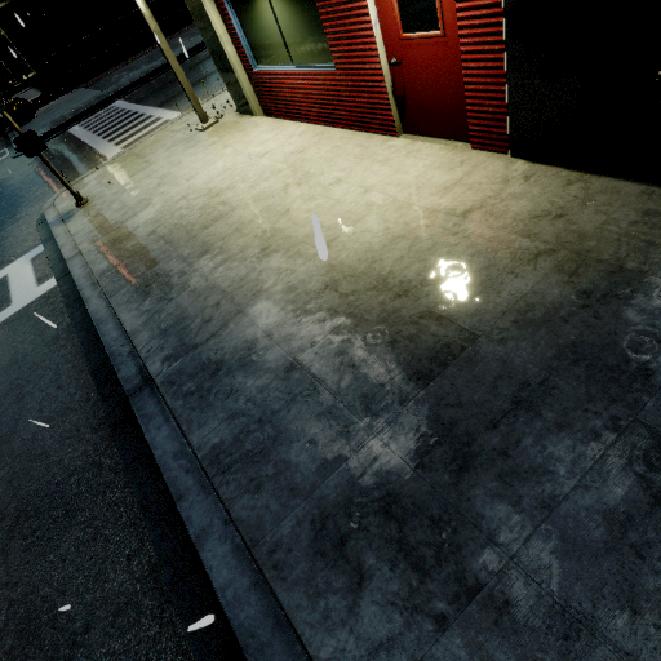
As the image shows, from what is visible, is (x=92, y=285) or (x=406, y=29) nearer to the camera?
(x=406, y=29)

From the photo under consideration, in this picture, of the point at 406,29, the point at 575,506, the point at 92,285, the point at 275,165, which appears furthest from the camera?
the point at 275,165

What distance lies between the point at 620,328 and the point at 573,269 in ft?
2.52

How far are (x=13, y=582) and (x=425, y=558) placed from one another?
3924mm

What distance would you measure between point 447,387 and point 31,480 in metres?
4.73

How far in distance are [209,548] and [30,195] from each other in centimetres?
1555

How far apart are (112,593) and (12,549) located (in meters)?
1.54

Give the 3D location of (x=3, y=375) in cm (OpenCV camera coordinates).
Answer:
(-513, 72, 662)

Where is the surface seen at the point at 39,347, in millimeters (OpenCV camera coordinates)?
(-4685, 303, 6805)

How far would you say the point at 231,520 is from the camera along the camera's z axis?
10.3ft

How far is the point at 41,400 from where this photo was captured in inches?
226

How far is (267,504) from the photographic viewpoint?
3.14 m

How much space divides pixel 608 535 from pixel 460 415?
1.15m

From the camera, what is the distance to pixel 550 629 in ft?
6.73

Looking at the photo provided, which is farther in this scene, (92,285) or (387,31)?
(92,285)

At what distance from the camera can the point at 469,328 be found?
142 inches

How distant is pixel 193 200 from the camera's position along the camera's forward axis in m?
8.02

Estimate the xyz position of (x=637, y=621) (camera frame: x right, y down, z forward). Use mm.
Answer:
(1554, 1475, 1955)

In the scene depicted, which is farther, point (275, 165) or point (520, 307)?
point (275, 165)

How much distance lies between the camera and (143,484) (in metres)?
3.98

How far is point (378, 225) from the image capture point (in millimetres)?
5228

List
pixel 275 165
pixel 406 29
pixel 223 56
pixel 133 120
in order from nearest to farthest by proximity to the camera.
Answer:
pixel 406 29, pixel 275 165, pixel 223 56, pixel 133 120

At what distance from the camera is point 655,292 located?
3203 millimetres
